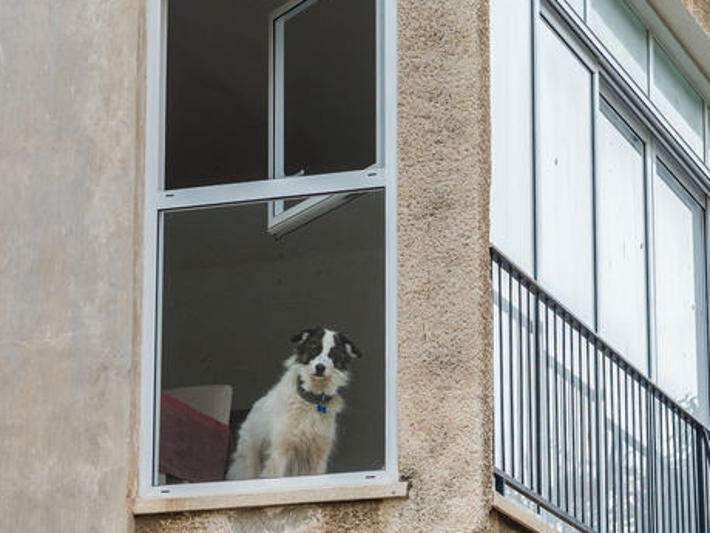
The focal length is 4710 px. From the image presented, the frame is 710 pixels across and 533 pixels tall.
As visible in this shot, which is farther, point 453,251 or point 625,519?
point 625,519

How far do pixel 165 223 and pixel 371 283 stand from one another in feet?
2.64

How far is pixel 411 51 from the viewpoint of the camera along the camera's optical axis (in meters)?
16.5

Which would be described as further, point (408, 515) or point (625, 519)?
point (625, 519)

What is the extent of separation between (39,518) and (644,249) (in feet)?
19.6

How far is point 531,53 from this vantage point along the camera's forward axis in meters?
18.9

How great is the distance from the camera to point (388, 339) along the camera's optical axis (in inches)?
636

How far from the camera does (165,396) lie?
16.5 meters

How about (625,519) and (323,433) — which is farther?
(625,519)

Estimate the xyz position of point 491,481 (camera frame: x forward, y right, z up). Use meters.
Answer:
(15.78, 0.46, -0.72)

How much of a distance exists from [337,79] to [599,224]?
336 cm

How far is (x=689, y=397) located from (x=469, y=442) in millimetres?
6907

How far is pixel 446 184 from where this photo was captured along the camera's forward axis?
16.2m

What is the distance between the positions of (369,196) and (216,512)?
49.7 inches

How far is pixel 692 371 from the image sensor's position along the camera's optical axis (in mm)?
22752

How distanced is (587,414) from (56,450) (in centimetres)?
303

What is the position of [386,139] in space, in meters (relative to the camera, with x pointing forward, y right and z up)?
(16.50, 0.11, 0.44)

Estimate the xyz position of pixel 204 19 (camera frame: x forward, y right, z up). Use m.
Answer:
(17.67, -0.56, 0.92)

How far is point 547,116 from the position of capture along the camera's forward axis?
763 inches

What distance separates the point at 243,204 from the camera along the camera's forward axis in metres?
16.7

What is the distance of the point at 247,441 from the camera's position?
16.5 meters
